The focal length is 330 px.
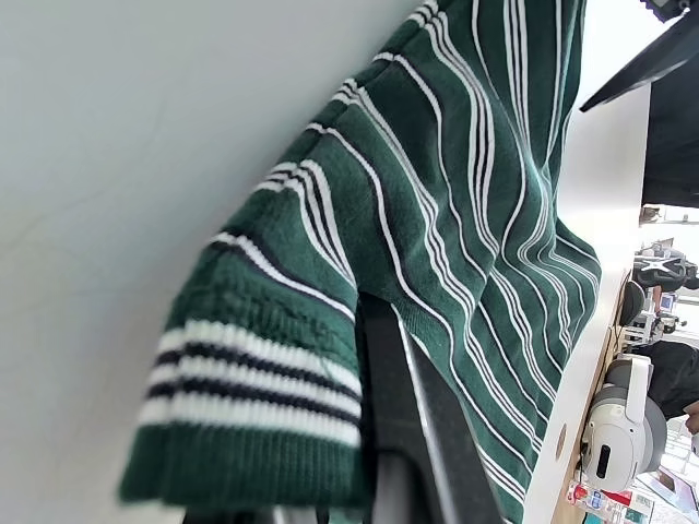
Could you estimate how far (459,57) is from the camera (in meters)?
0.101

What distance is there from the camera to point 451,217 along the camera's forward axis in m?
0.115

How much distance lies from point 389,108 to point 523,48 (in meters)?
0.071

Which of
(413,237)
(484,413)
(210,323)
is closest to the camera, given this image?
(210,323)

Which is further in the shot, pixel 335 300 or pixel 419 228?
pixel 419 228

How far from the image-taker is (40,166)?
0.060 m

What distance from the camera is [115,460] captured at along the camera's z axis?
7.9 centimetres

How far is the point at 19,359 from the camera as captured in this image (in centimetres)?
6.4

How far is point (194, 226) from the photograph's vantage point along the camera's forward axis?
0.073m

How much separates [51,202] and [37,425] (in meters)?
0.046

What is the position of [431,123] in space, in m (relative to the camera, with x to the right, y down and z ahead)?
(0.024, -0.046, 0.096)

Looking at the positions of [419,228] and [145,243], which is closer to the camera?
[145,243]

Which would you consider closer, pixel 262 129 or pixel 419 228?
pixel 262 129

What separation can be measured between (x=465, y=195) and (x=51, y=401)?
128 millimetres

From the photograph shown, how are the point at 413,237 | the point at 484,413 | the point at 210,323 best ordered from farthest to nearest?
the point at 484,413, the point at 413,237, the point at 210,323

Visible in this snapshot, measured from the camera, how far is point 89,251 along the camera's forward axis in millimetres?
67

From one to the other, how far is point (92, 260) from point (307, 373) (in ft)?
0.165

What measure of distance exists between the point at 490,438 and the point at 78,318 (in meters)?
0.174

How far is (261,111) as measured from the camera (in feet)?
0.239

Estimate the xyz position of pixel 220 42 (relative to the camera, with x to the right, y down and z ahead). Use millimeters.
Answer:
(-27, -51, 70)

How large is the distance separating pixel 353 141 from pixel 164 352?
0.203 ft

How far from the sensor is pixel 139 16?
6.2 centimetres

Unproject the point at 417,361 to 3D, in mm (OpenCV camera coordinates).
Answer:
(13, 16, 65)
